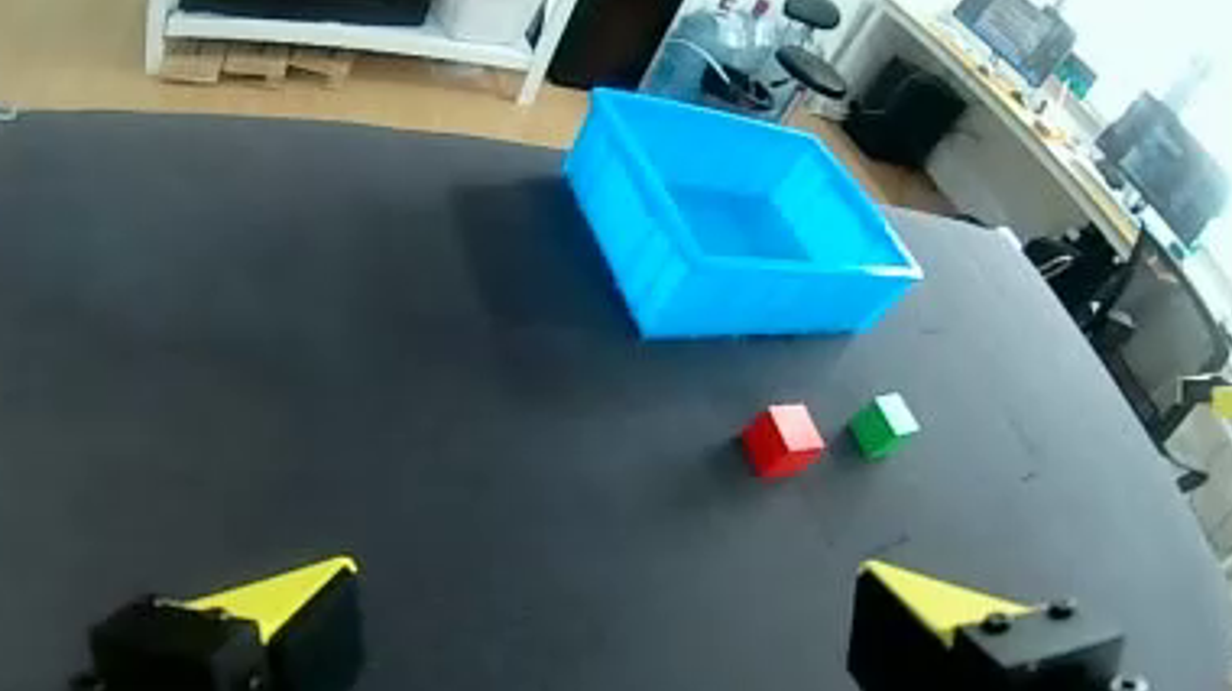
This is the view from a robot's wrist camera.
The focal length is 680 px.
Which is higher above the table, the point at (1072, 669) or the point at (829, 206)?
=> The point at (1072, 669) is higher.
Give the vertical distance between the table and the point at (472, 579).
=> Its height is 0.0 inches.
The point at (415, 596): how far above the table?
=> It's 0.0 inches up.
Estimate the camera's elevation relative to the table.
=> It's 10.5 inches up.
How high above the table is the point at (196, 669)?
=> Its height is 7.1 inches.
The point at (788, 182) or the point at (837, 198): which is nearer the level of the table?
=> The point at (788, 182) is lower.
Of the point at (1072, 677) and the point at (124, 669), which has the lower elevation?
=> It's the point at (124, 669).
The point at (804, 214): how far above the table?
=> It's 0.8 inches up.
